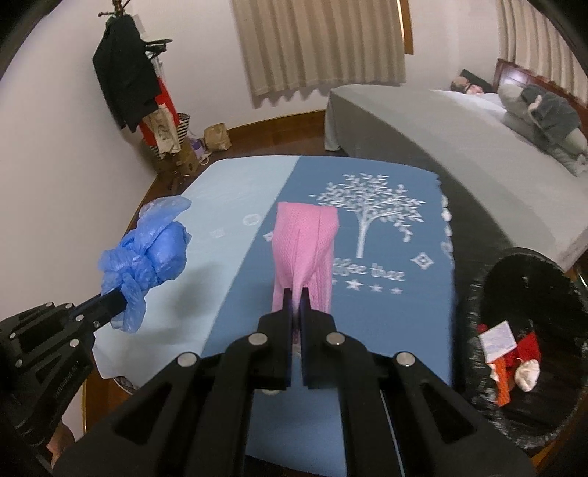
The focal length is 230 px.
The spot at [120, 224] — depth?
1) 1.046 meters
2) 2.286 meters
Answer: 1
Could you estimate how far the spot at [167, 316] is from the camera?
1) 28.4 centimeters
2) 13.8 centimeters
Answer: 1
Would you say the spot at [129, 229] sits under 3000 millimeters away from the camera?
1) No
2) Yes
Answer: 2
